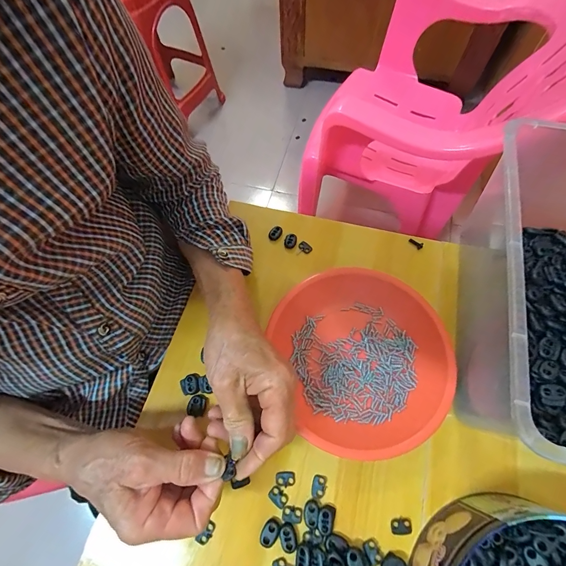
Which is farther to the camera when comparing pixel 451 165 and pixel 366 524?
pixel 451 165

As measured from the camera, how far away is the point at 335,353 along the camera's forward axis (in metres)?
0.353

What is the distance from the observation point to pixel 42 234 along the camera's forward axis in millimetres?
198

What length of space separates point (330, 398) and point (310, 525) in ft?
0.370

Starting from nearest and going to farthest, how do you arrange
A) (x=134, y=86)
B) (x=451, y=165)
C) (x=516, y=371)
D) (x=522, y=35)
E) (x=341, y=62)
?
(x=516, y=371), (x=134, y=86), (x=451, y=165), (x=522, y=35), (x=341, y=62)

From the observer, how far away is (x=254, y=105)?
5.003 feet

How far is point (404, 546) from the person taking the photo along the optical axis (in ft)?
0.923

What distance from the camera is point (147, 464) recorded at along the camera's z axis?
22.8 cm

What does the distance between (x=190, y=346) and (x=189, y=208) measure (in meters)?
0.159

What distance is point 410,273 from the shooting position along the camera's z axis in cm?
40.9

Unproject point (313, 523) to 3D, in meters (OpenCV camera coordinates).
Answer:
(0.029, 0.222, 0.289)

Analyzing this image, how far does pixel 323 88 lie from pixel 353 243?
1131 millimetres

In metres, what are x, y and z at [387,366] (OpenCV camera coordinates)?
(0.114, 0.092, 0.343)

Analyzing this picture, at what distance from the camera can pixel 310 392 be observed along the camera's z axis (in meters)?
0.338

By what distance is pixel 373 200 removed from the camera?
3.047ft

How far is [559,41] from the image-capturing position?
0.547m

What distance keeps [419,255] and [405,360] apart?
0.466ft

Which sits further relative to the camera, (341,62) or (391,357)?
(341,62)

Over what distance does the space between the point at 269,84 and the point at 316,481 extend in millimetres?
1611

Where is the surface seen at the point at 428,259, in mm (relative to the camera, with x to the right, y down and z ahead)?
(189, -30, 407)

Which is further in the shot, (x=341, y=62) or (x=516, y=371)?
(x=341, y=62)

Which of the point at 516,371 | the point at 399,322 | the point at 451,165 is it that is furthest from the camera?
the point at 451,165

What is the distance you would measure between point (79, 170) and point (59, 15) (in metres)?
0.081
